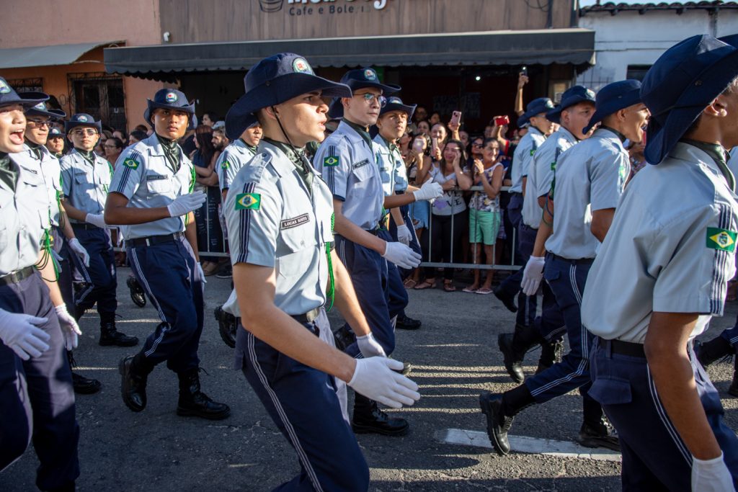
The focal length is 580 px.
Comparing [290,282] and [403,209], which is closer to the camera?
[290,282]

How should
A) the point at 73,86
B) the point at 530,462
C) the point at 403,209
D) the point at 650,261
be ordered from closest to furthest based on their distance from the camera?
1. the point at 650,261
2. the point at 530,462
3. the point at 403,209
4. the point at 73,86

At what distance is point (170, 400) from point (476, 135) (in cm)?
889

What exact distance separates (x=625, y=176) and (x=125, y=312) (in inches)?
220

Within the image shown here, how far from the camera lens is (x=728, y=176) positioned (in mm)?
1927

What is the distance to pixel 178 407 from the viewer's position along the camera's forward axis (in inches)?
163

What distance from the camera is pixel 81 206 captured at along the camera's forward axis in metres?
5.98

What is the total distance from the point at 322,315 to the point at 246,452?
162 centimetres

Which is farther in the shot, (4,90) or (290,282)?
(4,90)

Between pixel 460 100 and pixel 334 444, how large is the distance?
10988mm

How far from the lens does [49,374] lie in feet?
9.33

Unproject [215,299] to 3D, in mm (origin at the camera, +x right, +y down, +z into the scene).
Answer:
(-1915, 664, 7250)

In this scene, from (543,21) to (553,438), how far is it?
9762mm

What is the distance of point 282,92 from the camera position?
7.52 ft

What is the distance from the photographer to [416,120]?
406 inches

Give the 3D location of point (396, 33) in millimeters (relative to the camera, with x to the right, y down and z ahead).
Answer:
(565, -4443, 12172)

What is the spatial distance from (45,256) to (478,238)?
557 centimetres

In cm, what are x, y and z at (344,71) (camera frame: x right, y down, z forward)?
(-54, -378, 1263)

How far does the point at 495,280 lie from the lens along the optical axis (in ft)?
26.6

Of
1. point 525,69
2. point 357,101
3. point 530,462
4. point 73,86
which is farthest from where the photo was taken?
point 73,86

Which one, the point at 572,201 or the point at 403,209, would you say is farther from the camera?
the point at 403,209

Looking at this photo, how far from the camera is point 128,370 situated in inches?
158

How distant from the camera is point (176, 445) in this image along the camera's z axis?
372 cm
